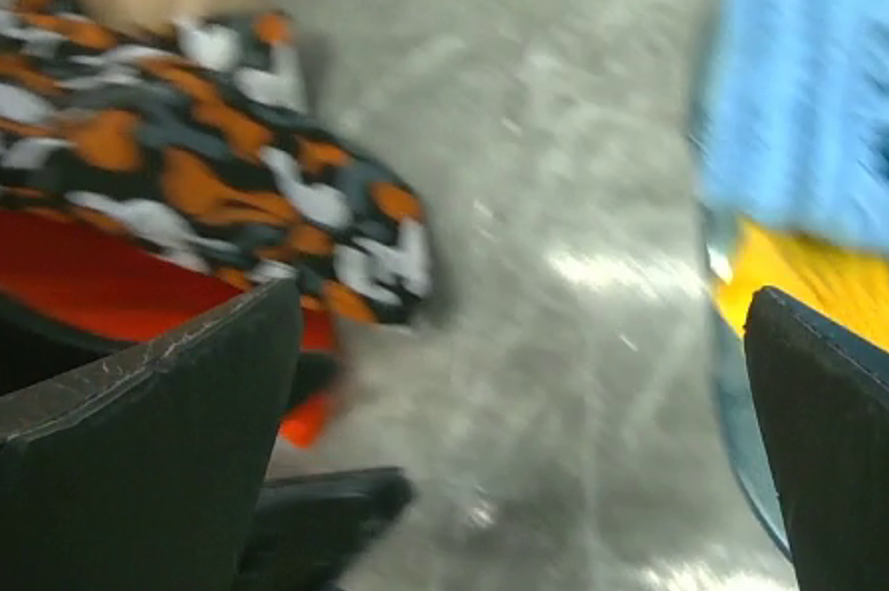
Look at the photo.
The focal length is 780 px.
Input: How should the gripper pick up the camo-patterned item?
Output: Pinch an edge gently, then lift slowly
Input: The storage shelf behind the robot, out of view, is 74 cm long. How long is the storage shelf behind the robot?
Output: The storage shelf is 74 cm long.
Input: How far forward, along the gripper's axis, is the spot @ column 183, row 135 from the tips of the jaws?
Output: 17.9 cm
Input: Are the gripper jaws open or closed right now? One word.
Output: Open
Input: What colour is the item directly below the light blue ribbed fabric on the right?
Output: Yellow
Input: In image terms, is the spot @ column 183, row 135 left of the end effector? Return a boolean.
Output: True
